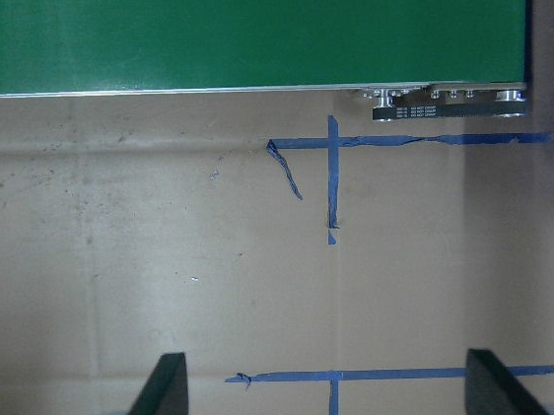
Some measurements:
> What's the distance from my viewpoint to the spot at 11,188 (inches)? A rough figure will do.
Around 18 inches.
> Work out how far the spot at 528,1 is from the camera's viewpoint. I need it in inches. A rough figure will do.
Looks like 17 inches.
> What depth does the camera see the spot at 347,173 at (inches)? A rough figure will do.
It's 18 inches away.
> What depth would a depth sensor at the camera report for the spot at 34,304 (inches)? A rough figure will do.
The depth is 19 inches.
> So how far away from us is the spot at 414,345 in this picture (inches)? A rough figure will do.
It's roughly 19 inches from the lens.
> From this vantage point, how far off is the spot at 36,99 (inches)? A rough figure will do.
It's roughly 18 inches from the lens.
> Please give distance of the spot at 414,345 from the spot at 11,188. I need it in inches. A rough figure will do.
About 17 inches, straight-line.
